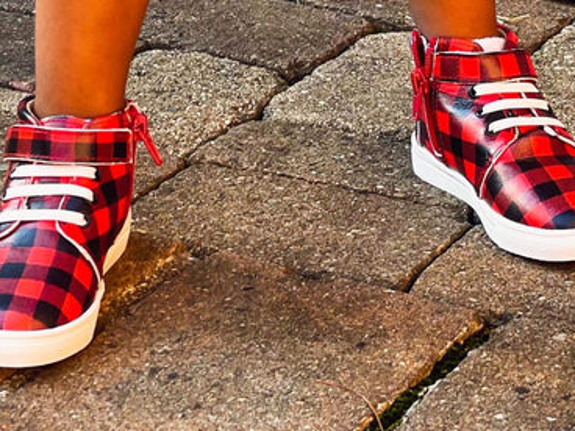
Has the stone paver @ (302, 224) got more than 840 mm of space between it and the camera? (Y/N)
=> Y
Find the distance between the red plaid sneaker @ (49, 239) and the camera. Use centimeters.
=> Maybe 112.3 cm.
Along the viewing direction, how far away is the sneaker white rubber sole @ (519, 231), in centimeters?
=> About 117.4 cm from the camera.
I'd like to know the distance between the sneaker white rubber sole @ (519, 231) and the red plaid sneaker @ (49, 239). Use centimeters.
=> Straight line: 25.6 cm.
